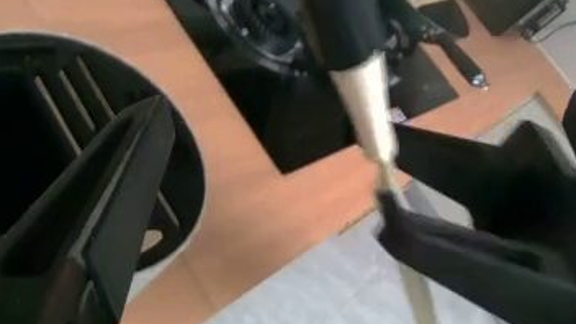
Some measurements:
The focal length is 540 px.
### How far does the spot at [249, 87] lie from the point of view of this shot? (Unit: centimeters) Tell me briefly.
The spot at [249, 87] sits about 70.6 centimetres away.

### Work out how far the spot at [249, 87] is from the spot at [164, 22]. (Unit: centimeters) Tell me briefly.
13.5 centimetres

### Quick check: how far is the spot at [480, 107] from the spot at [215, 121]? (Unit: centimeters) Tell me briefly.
Close to 82.4 centimetres.

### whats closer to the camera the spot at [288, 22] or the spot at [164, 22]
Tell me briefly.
It's the spot at [164, 22].

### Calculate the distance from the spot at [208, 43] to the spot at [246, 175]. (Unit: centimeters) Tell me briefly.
Just about 19.6 centimetres.

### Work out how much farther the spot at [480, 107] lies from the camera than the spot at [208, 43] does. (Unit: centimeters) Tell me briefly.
by 54.1 centimetres

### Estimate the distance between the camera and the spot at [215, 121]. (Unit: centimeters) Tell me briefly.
It's roughly 62.7 centimetres from the lens.

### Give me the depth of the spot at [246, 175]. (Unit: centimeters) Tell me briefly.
About 61.6 centimetres.

